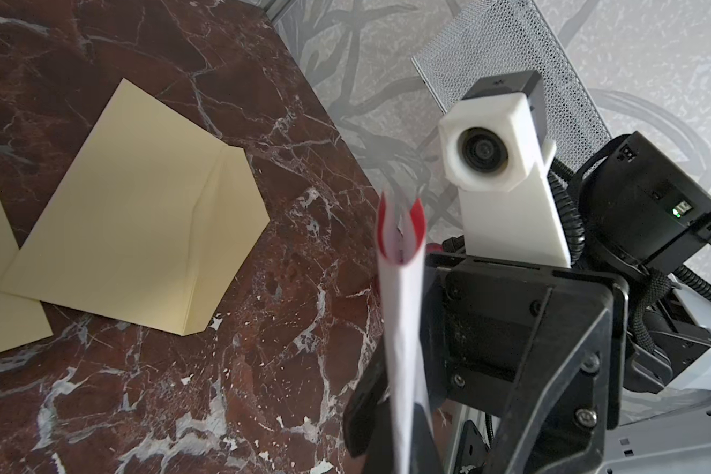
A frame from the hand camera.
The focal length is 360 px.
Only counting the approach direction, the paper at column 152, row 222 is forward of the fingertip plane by 21.4 cm.
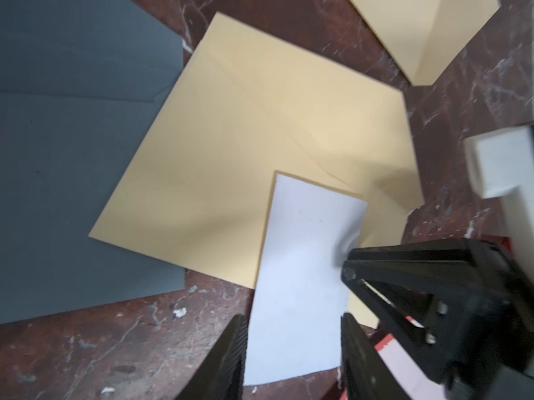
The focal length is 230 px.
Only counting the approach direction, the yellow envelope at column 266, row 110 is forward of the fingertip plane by 9.3 cm.
